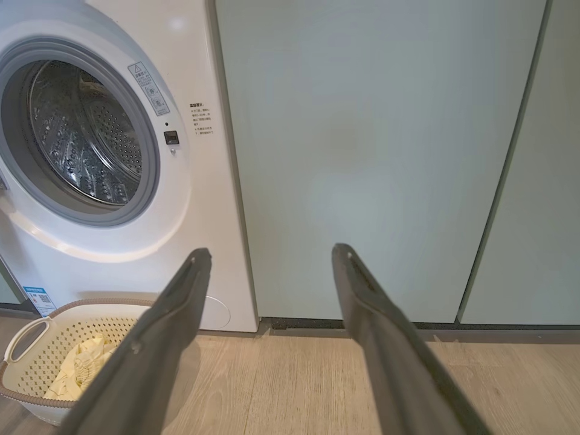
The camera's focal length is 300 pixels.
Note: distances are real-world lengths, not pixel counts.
| the spot at pixel (496, 366) ↔ the spot at pixel (203, 237) distance | 0.660 metres |
| distance from camera to the spot at pixel (40, 36) | 0.409 metres |
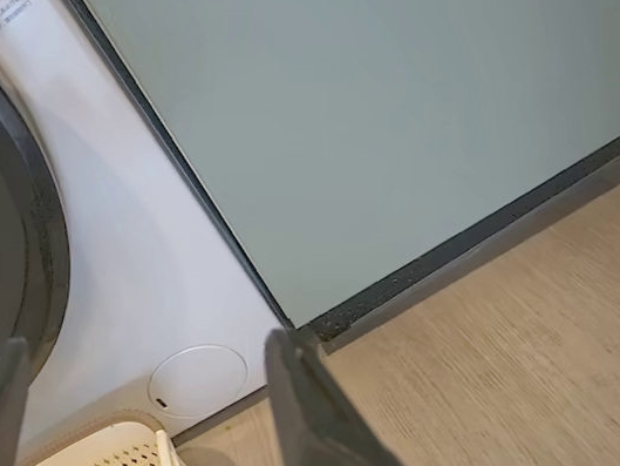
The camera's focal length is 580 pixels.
| the spot at pixel (131, 208) ↔ the spot at pixel (433, 400) distance | 0.353 metres |
| distance from camera to the spot at pixel (433, 400) | 0.608 metres |
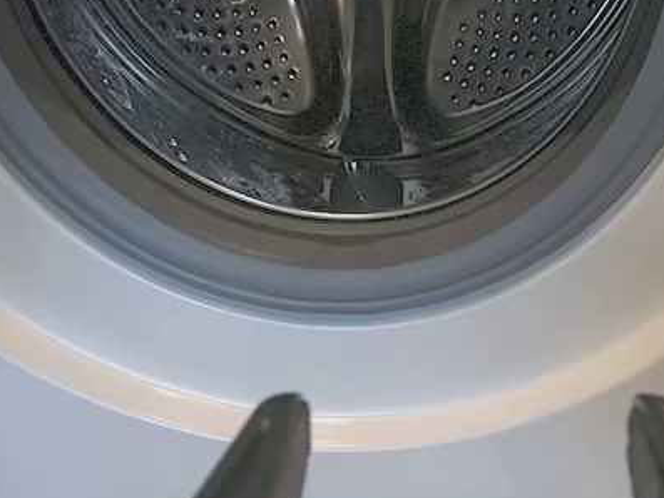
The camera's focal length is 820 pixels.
| the spot at pixel (69, 171) ↔ the spot at pixel (412, 228) distance | 0.161 metres |
| distance from camera to the spot at pixel (452, 437) | 0.446 metres |
